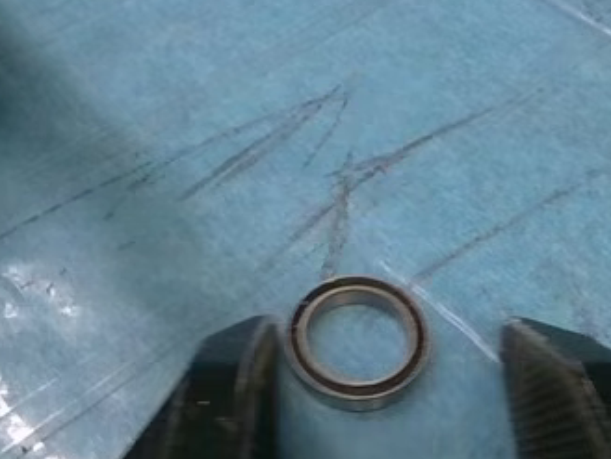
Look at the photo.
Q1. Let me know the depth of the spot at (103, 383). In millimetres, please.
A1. 107 millimetres

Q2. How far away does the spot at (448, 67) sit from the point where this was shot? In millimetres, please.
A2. 146 millimetres

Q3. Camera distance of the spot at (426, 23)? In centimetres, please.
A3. 15.5 centimetres

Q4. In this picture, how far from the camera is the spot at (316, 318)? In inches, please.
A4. 4.4 inches

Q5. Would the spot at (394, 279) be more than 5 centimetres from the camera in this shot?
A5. yes

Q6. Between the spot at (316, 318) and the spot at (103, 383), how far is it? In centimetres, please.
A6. 3.4 centimetres

